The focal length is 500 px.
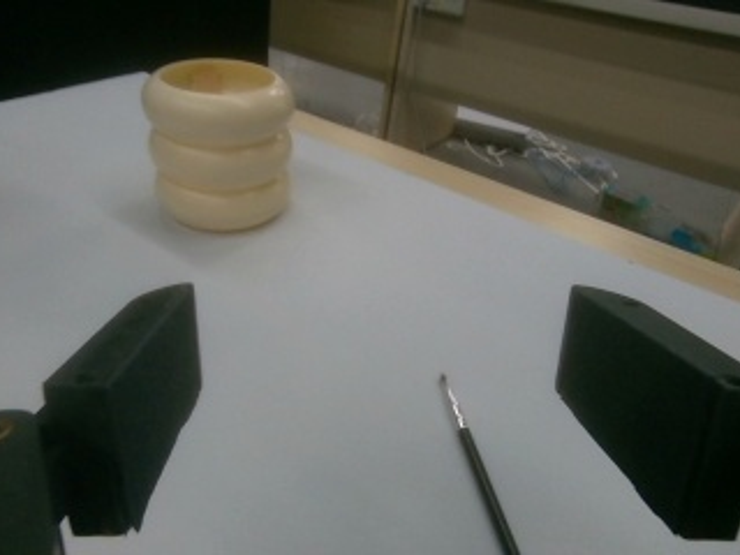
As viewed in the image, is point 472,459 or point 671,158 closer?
point 472,459

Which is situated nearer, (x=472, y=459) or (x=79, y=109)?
(x=472, y=459)

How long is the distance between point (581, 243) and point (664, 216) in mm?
1897

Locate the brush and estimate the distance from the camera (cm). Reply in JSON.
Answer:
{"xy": [477, 470], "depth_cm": 23.2}

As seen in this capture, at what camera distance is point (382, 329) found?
0.994ft

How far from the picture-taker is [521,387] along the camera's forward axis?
0.280 meters

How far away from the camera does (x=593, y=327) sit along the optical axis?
0.094m

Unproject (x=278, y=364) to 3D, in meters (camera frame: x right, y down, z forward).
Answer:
(-0.050, 0.047, 0.270)

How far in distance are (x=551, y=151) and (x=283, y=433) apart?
8.275 feet

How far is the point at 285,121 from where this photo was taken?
0.339 metres

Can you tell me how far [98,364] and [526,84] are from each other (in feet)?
5.909

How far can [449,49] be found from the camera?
1739 millimetres

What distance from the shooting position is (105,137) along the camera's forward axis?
46.4cm

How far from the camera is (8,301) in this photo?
278mm

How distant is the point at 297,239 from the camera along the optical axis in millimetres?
368

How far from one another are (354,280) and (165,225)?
0.488 feet

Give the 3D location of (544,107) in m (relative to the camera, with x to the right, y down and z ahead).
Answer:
(0.560, -0.550, 1.667)

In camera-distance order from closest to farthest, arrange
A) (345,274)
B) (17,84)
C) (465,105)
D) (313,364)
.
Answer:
(313,364) → (345,274) → (17,84) → (465,105)
